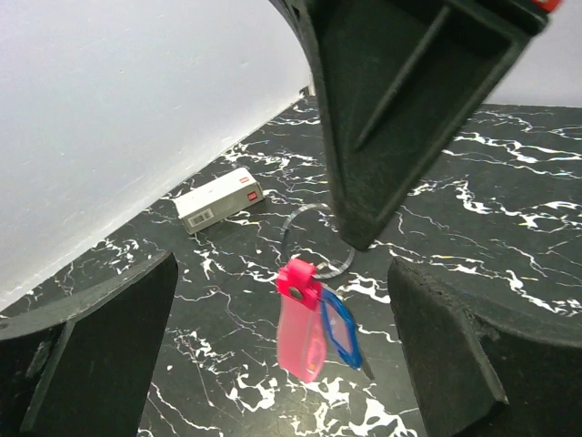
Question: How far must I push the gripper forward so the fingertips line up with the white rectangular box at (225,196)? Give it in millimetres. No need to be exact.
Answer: Approx. 249 mm.

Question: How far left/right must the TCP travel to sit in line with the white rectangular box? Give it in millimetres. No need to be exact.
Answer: 79 mm to the left.

